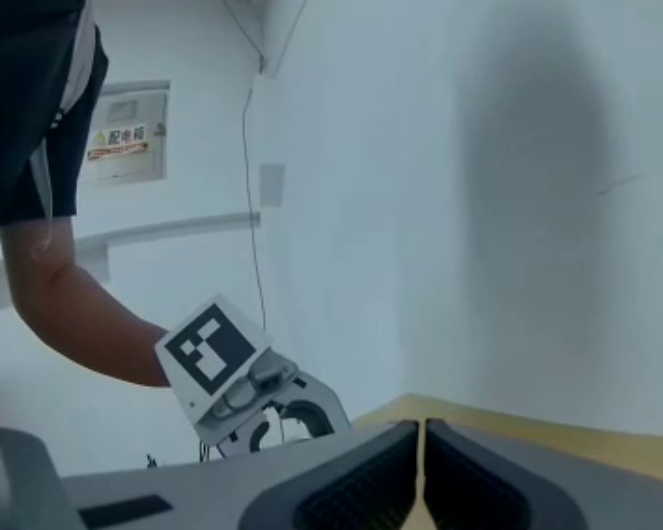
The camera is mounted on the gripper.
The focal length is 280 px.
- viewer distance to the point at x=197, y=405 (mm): 206
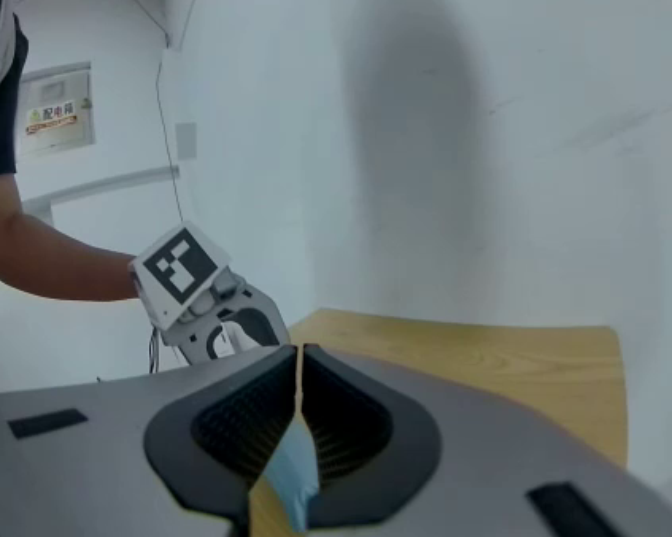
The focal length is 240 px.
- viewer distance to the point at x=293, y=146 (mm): 508
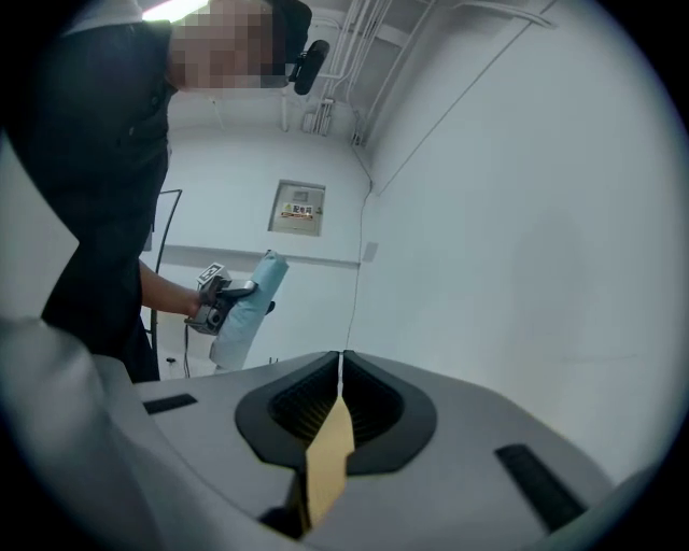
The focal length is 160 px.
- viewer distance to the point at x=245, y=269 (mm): 1287
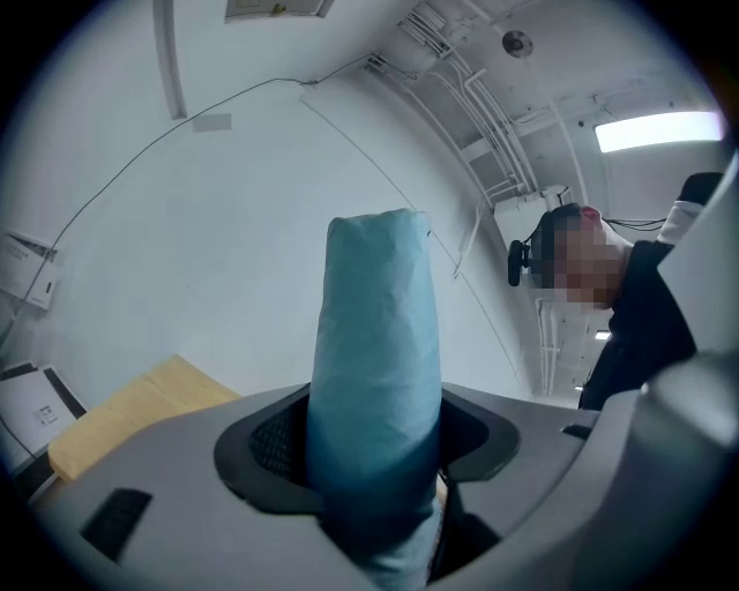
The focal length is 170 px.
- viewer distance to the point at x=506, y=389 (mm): 2141
